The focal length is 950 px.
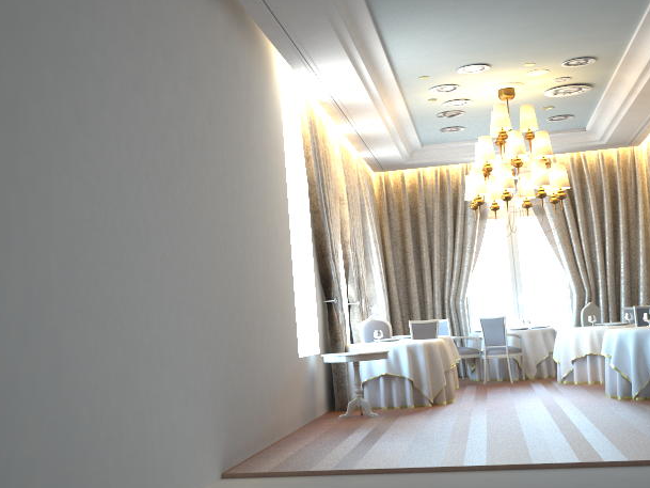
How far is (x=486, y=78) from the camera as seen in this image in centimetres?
1305

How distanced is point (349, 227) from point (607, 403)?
16.0 ft

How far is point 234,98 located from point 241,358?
2.44 metres

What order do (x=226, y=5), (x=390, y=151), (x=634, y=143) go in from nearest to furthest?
(x=226, y=5)
(x=390, y=151)
(x=634, y=143)

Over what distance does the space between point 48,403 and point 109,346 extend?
0.84 metres

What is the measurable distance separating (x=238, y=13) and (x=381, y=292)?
343 inches

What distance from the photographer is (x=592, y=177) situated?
1827cm

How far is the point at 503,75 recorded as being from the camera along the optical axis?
12.9 meters

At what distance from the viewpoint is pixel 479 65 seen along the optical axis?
12264 mm

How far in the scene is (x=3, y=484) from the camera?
4.14 meters

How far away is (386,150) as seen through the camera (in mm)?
16402

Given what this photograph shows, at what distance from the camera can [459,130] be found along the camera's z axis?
16428 mm

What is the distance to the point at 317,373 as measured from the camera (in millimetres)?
11976

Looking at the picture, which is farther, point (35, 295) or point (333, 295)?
point (333, 295)

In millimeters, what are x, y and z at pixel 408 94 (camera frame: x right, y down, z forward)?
(1186, -2141, 13602)

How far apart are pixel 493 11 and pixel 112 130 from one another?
5.70 m

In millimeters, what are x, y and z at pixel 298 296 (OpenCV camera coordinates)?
(-351, 679, 12351)

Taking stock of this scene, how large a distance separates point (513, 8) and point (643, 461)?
516 centimetres

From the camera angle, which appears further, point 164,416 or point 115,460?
point 164,416

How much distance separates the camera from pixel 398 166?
18.2 m

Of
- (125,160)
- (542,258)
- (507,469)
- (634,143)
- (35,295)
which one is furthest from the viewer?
(542,258)

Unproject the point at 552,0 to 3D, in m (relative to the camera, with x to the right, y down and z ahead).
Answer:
(2.37, -2.54, 10.00)

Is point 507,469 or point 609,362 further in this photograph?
point 609,362
